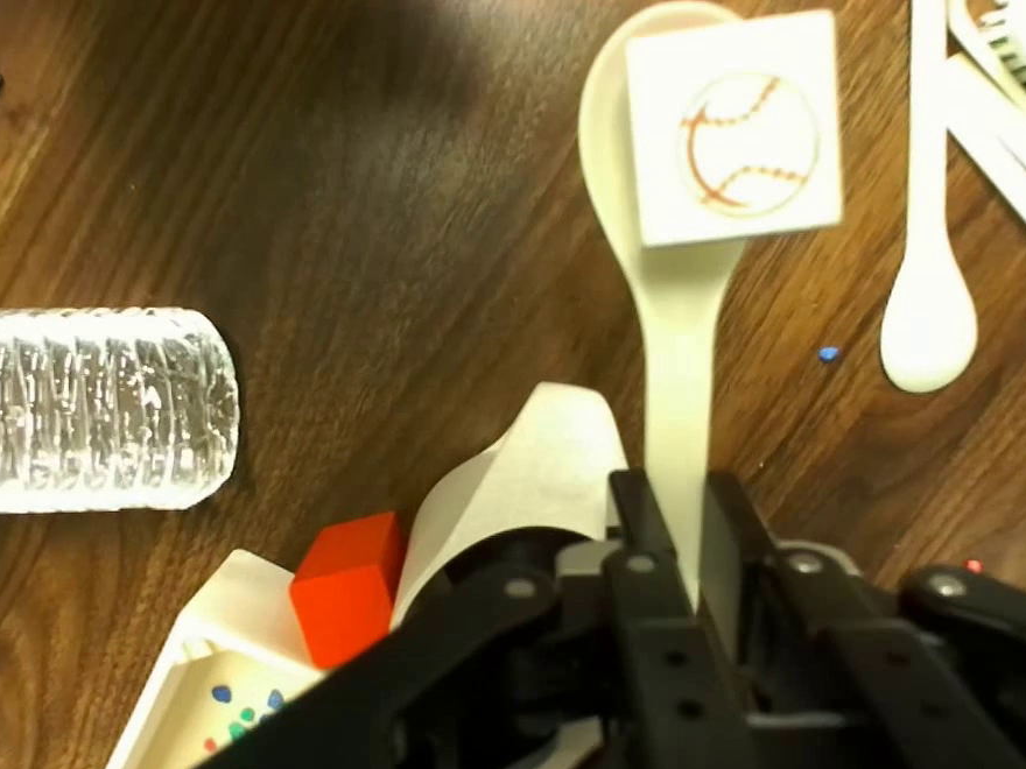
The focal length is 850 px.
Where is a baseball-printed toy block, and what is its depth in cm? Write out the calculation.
Pixel: (742, 128)
Opposite edges: (633, 139), (837, 118)
Size in the image = sqrt((837 - 633)^2 + (139 - 118)^2) = 205 px
Real size ≈ 3.0 cm
Depth = focal length * real size / size in the image = 850 * 3.0 / 205 = 12.4 cm
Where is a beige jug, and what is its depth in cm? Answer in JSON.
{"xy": [548, 460], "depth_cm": 23.5}
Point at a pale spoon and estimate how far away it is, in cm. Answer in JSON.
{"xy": [679, 350], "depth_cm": 15.3}
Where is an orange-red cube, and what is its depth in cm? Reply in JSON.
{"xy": [343, 593], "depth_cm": 26.4}
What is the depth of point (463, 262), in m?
0.307
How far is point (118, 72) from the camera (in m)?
0.287
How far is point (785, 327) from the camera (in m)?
0.318
